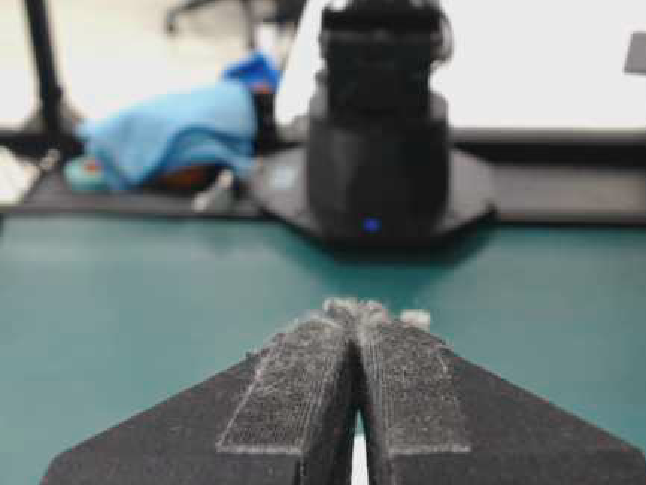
Between the point at (484, 193) and the point at (642, 135), which is at greater depth?
the point at (642, 135)
how far the point at (194, 73) from the point at (607, 52)
A rough figure will do.
2.19 metres
I want the depth gap: how far behind the point at (221, 197) is the point at (607, 52)? A rough figure will do.
0.37 metres
What's nearer the camera in this picture, the point at (236, 120) or the point at (194, 73)?
the point at (236, 120)
How far is the point at (221, 197) away from the point at (484, 193)? A rough figure will do.
0.22 metres
